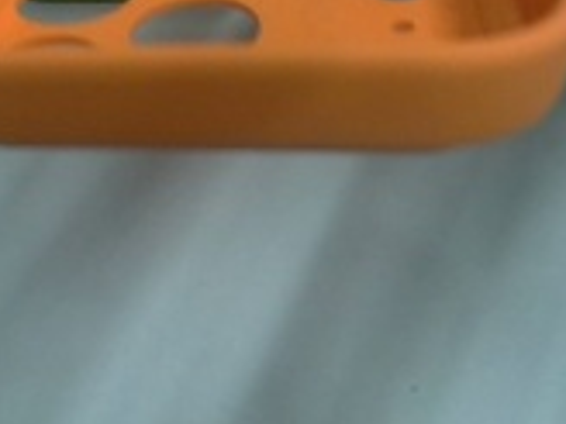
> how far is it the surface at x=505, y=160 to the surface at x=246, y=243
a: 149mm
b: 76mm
b
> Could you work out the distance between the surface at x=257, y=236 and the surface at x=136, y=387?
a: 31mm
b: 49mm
b
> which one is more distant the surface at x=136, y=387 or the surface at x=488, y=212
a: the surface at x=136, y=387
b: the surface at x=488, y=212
b
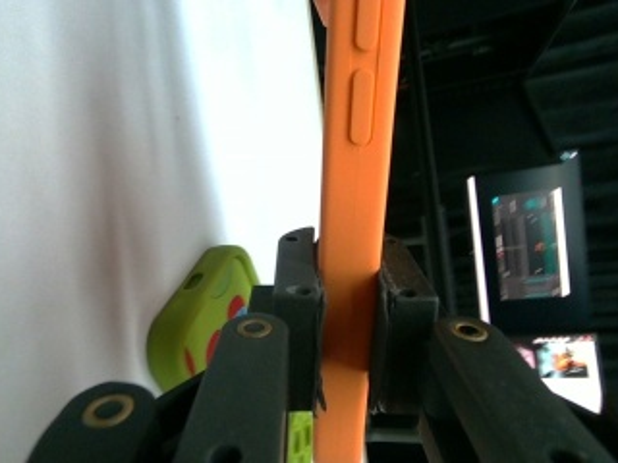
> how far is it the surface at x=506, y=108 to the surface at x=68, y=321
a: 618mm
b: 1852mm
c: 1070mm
b
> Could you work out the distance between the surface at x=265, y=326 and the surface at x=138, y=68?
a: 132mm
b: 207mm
a
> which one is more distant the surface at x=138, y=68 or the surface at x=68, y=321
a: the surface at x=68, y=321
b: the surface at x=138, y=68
b
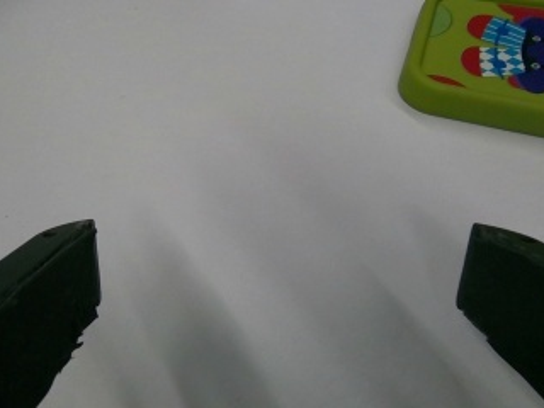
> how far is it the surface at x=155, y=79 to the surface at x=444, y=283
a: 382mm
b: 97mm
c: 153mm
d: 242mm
c
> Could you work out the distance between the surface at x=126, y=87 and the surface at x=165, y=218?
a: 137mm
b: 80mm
b
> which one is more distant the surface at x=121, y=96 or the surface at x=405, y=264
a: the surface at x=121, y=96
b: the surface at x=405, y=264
a
